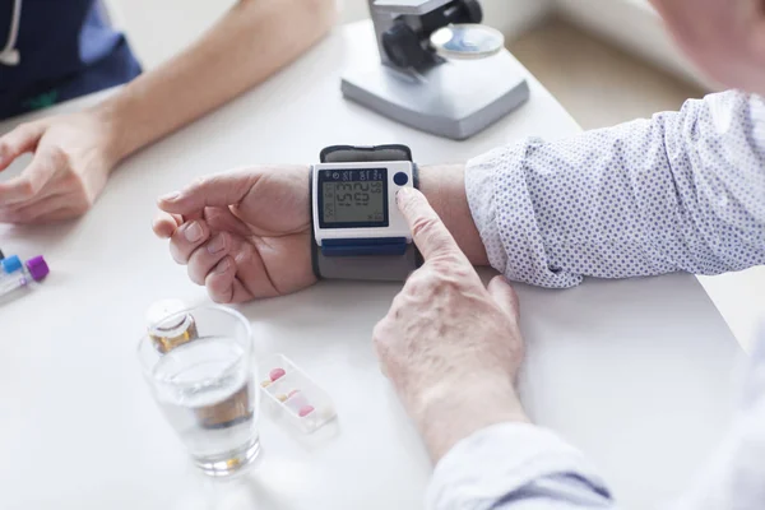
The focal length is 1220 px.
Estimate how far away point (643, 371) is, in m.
0.764
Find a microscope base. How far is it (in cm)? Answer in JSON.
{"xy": [441, 93], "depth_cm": 101.2}
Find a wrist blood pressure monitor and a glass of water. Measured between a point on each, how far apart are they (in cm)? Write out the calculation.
Wrist blood pressure monitor: pixel (361, 213), depth ≈ 84.9 cm
Glass of water: pixel (205, 384), depth ≈ 71.2 cm
Offset in the image plane ≈ 13.7 cm
Depth offset = 84.9 − 71.2 = 13.7 cm
Straight-line distance = √(offset in the image plane² + depth offset²) = √(13.7² + 13.7²) = 19.4 cm
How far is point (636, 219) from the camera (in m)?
0.839
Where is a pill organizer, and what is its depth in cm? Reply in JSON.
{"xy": [295, 394], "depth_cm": 76.8}
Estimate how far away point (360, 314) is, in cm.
83.1
